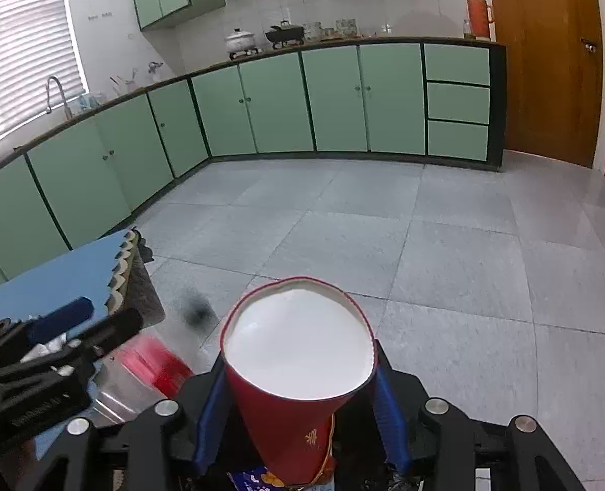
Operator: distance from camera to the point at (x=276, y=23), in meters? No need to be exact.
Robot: The point at (x=276, y=23) lies at roughly 2.09 m from the camera.
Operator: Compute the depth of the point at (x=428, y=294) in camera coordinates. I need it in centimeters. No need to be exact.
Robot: From the lens, the point at (x=428, y=294) is about 96 cm away.
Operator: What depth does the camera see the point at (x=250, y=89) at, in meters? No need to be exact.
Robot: The point at (x=250, y=89) is at a depth of 1.98 m.
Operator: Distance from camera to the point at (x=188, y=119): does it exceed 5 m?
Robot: No.
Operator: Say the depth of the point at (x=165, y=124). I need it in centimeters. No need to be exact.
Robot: In camera coordinates, the point at (x=165, y=124) has a depth of 199 cm.
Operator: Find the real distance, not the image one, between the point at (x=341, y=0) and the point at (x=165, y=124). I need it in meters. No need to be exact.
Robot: As the crow flies, the point at (x=341, y=0) to the point at (x=165, y=124) is 1.60 m.
